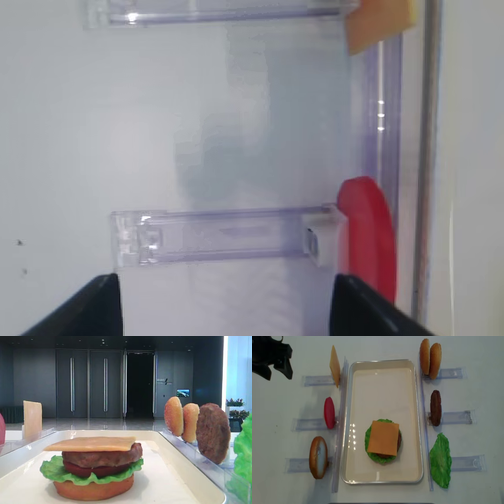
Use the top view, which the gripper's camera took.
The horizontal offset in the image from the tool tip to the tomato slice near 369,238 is 0.07 meters right.
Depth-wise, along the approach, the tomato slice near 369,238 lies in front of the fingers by 0.09 meters.
